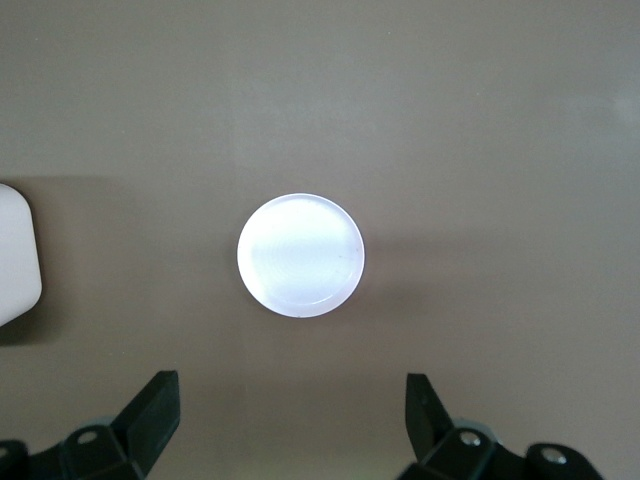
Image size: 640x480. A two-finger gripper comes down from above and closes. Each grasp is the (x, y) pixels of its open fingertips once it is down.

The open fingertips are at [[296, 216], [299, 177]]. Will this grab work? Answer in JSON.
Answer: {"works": true}

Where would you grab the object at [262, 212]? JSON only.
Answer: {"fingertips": [[344, 267], [367, 273]]}

